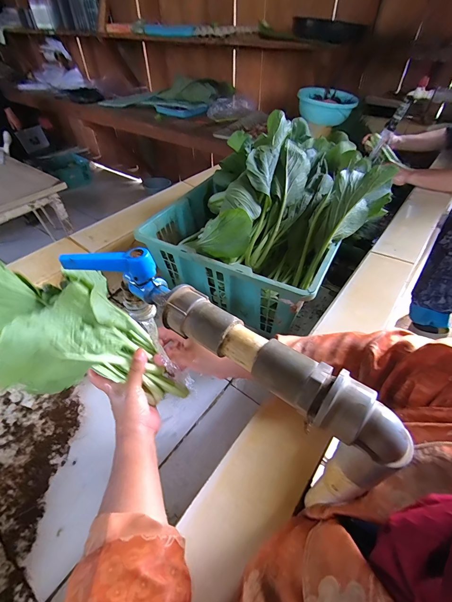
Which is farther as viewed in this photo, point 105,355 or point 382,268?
point 382,268

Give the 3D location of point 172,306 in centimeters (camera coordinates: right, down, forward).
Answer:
(-4.2, 0.4, 22.2)

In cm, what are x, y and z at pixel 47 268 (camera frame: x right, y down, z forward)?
(-38.2, -7.0, 60.0)

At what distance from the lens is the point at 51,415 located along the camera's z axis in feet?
1.726

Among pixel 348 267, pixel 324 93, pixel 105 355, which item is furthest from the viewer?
pixel 324 93

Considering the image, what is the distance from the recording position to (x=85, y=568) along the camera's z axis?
0.234 m

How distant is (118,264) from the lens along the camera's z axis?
24.1cm

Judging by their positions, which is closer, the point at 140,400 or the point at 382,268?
the point at 140,400

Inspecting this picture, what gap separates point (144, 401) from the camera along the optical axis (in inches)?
14.63

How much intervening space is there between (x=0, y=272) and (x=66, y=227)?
1303 mm

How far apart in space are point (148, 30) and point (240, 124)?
3.006 feet

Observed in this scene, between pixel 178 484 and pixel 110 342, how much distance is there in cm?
26.8

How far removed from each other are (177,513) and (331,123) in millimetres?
1669

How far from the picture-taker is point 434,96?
882 mm

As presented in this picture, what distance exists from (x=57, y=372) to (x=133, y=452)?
0.422ft

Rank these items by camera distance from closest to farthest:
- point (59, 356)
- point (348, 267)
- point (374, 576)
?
point (374, 576)
point (59, 356)
point (348, 267)

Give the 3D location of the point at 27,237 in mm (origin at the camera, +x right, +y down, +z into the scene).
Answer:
(-1682, -538, 2372)

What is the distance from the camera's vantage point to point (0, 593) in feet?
1.200

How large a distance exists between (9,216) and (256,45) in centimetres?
154.4

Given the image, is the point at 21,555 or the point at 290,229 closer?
the point at 21,555

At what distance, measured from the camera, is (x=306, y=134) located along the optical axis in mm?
760

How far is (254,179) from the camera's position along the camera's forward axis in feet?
1.976

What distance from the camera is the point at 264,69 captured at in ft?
5.499
